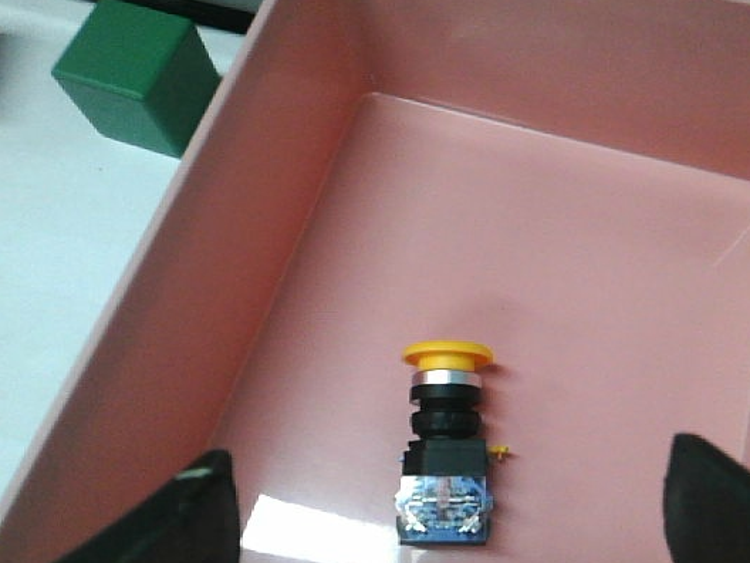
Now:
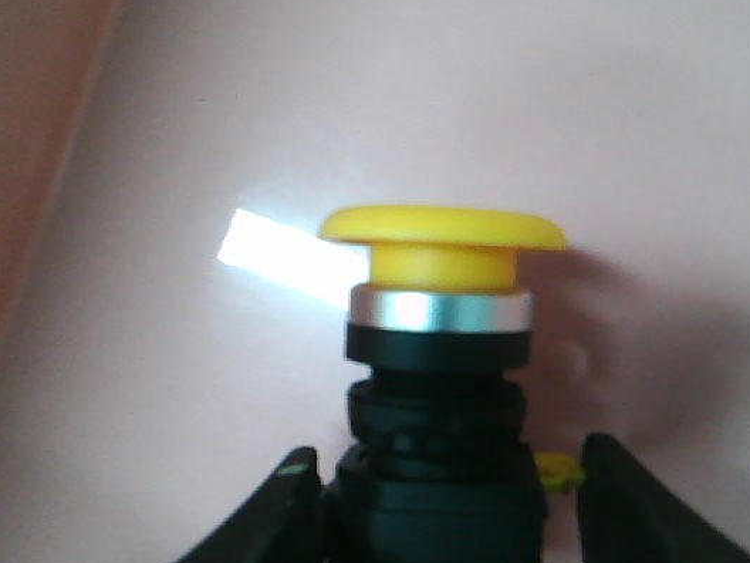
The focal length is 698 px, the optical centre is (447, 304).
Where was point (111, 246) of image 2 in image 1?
[262, 379]
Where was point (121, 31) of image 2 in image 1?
[270, 285]
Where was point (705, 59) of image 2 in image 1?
[528, 277]
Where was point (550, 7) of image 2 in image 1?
[458, 262]
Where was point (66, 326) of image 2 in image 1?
[239, 419]
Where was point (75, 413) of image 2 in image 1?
[242, 461]
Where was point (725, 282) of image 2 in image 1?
[551, 372]
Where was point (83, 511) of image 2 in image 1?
[244, 512]
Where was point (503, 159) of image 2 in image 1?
[443, 326]
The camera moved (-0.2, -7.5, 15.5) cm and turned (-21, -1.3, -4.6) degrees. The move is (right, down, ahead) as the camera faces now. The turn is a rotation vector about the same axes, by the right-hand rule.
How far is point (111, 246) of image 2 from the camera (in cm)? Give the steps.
In image 1: (262, 379)
Lens distortion: small
Corrected for the turn = (262, 379) rotated by (21, 1.3, 4.6) degrees = (278, 104)
Parallax in x = 278 − 111 = 167 px
Pixels from centre = 278 − 447 = -169 px
Depth = (focal length × move right − pixels from centre × move ahead) ÷ parallax = (698 × (-0.2) − (-169) × 15.5) ÷ 167 = (-139.6 − (-2619.5)) ÷ 167 = 2479.9 ÷ 167 = 14.8 cm
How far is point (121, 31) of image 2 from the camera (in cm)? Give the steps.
In image 1: (270, 285)
Lens distortion: small
Corrected for the turn = (270, 285) rotated by (21, 1.3, 4.6) degrees = (286, 0)
Parallax in x = 286 − 121 = 165 px
Pixels from centre = 286 − 447 = -161 px
Depth = (focal length × move right − pixels from centre × move ahead) ÷ parallax = (698 × (-0.2) − (-161) × 15.5) ÷ 165 = (-139.6 − (-2495.5)) ÷ 165 = 2355.9 ÷ 165 = 14.3 cm
